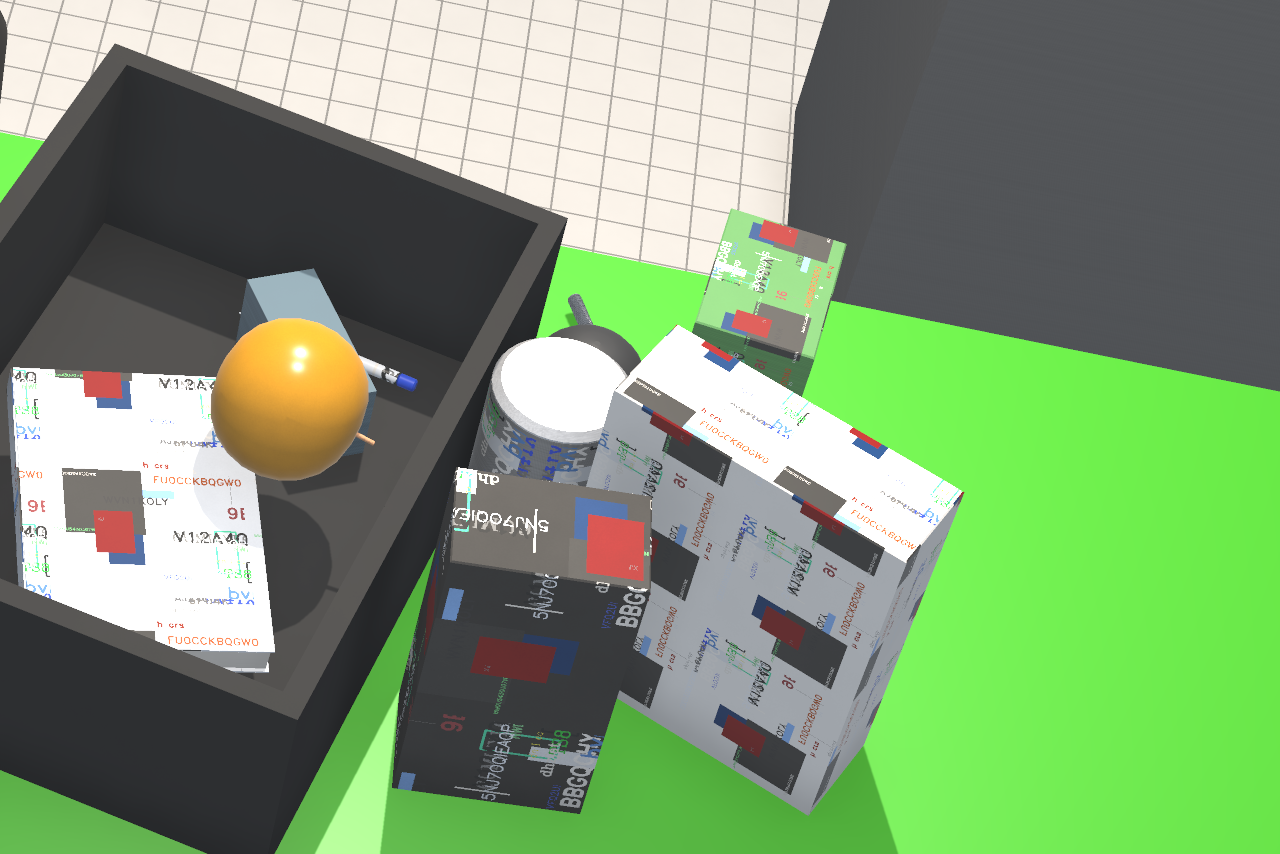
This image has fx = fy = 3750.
Operator: How far off is the spot at <139, 676> from whoever took this picture in feet?
Robot: 5.6 ft.
Operator: Compute the depth of the box at pixel <522, 640> in camera coordinates. In feet, please.
Robot: 5.8 ft.
Operator: depth from camera for the book at pixel <139, 511>
In feet, please.
Robot: 6.1 ft.
Operator: Seen from the camera, which is farther off, the spot at <71, 270> or the spot at <875, 298>?
Robot: The spot at <875, 298>.
Operator: In this picture, how far from the camera is the spot at <25, 690> in feet?
Robot: 5.8 ft.
